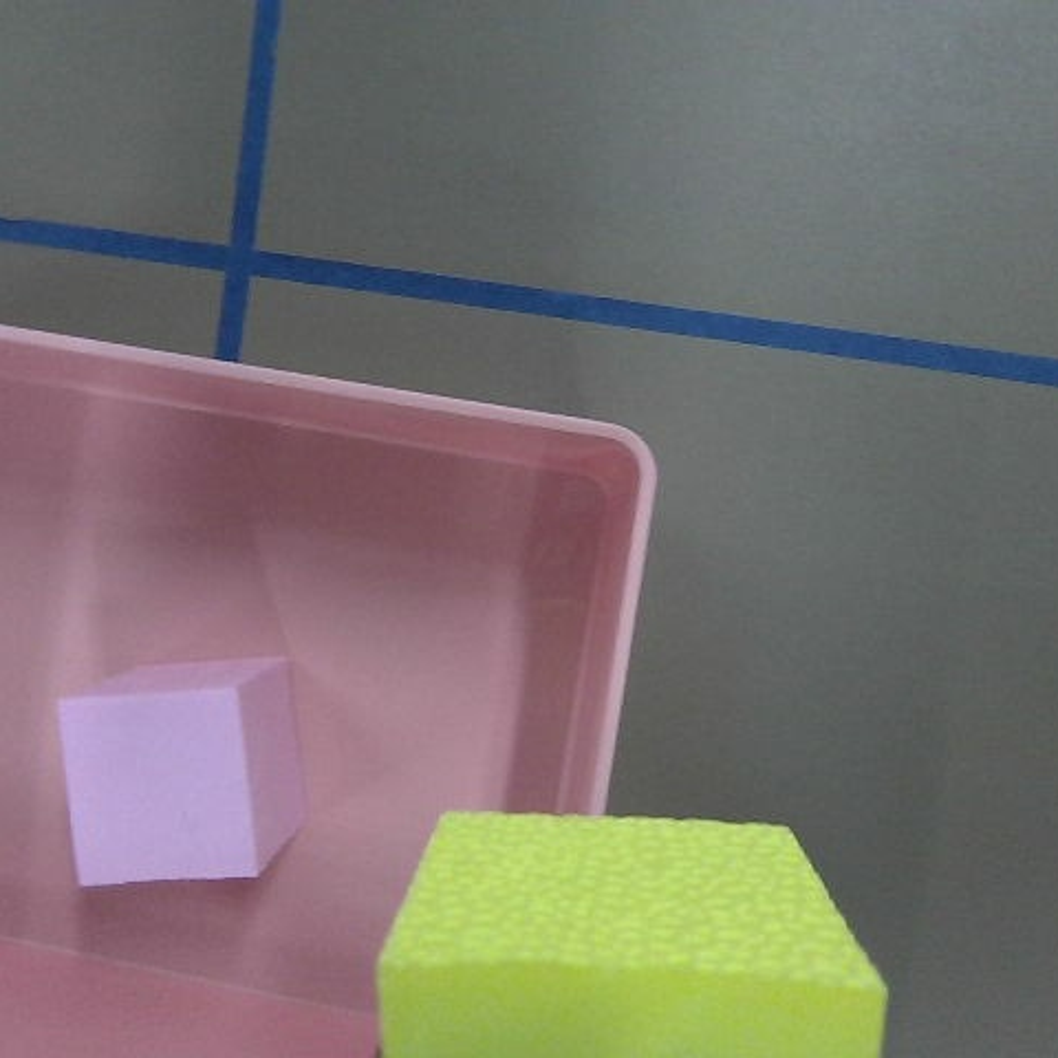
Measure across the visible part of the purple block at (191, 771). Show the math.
Actual size ≈ 7.9 cm
Edge pixels: (67, 782), (297, 763)
Apparent size = √((297 − 67)² + (782 − 763)²) = 231 px
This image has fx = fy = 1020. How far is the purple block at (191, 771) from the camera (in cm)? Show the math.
Depth = focal length × actual size / apparent size = 1020 × 7.9 / 231 = 34.9 cm
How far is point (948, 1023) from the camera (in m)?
0.380
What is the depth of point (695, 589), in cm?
38.5
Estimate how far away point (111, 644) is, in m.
0.396
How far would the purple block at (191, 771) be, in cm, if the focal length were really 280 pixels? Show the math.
Depth = focal length × actual size / apparent size = 280 × 7.9 / 231 = 9.6 cm
